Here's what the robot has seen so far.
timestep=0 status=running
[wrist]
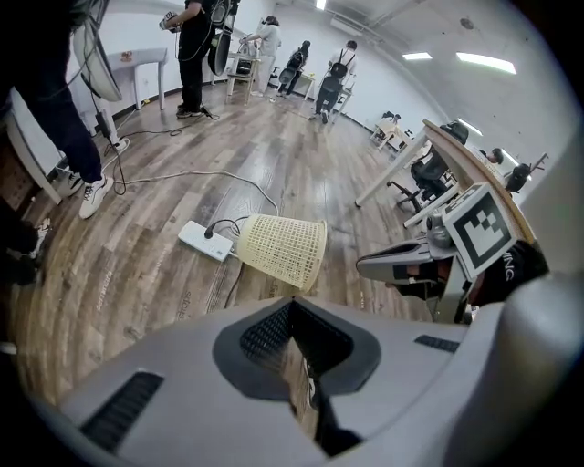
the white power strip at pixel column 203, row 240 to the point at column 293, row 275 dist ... 38 centimetres.
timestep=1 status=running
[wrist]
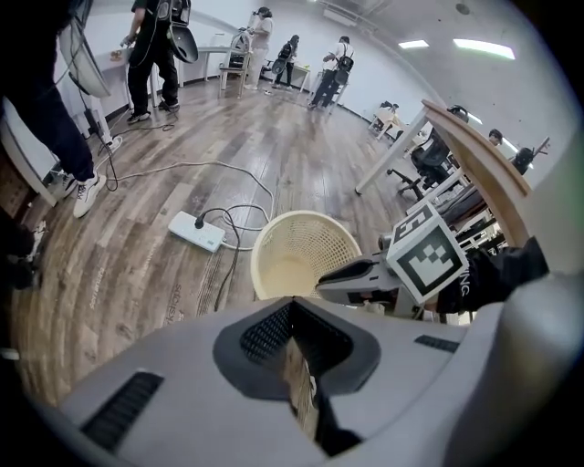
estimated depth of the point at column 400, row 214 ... 108 centimetres.
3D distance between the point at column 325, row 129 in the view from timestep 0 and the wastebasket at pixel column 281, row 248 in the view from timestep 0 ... 250 centimetres.
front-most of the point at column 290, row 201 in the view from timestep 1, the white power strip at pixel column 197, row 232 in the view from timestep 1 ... The white power strip at pixel column 197, row 232 in the view from timestep 1.
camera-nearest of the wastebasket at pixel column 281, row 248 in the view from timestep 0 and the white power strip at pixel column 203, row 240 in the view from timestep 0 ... The wastebasket.
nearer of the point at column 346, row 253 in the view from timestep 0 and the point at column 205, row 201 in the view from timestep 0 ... The point at column 205, row 201 in the view from timestep 0.
